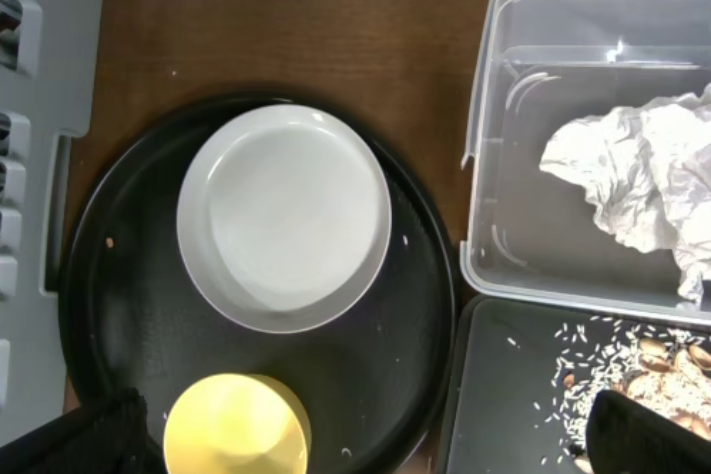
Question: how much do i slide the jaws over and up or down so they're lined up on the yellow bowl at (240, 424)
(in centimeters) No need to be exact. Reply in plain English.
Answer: Go 11 centimeters left and 23 centimeters down.

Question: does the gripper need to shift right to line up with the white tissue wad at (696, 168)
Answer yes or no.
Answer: Yes

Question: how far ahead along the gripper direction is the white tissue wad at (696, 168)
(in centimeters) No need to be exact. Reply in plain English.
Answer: Something like 22 centimeters.

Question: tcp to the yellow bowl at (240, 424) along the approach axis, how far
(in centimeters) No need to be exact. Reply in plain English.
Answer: Still 22 centimeters.

